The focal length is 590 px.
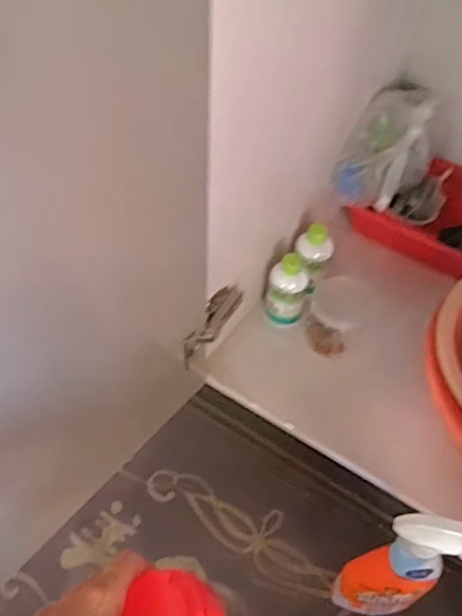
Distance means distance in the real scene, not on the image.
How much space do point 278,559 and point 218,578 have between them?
8.2cm

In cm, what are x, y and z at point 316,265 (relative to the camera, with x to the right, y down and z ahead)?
(12.2, -5.8, 85.7)

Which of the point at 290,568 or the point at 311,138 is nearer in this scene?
the point at 290,568

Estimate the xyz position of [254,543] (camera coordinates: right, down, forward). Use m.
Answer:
(0.032, 0.311, 0.749)

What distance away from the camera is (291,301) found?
82.7 centimetres

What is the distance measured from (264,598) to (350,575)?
0.137 meters

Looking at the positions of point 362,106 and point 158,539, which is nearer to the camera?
point 158,539

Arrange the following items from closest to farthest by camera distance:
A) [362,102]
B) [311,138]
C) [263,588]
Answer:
[263,588] < [311,138] < [362,102]

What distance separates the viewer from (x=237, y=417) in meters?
0.832

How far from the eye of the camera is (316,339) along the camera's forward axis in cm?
83.9

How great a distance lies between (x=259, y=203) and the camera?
79.5 centimetres

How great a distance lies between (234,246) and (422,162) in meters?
0.354

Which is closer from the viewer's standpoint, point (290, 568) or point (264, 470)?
point (290, 568)

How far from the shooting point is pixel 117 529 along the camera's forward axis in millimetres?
749

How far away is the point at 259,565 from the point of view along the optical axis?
0.732 metres

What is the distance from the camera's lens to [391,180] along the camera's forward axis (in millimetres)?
920

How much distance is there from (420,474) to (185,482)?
345 millimetres

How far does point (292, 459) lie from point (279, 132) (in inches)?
17.17

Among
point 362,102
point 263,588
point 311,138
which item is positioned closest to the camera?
point 263,588

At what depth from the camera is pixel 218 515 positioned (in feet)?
2.538

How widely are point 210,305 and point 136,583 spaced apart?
445 millimetres

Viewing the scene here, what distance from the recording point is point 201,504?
0.782 m

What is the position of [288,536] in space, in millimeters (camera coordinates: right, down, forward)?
(81, 323, 803)
